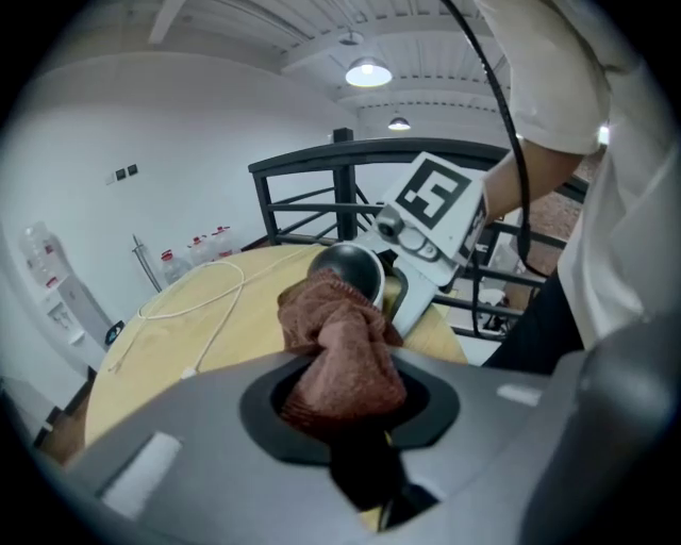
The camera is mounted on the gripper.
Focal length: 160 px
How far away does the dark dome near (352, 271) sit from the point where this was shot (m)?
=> 0.14
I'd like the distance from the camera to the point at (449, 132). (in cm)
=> 306
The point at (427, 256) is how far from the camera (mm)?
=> 132
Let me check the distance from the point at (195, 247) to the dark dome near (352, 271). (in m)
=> 1.78
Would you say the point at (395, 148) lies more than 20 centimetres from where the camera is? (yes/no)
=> yes
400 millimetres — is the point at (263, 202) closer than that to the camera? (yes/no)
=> no
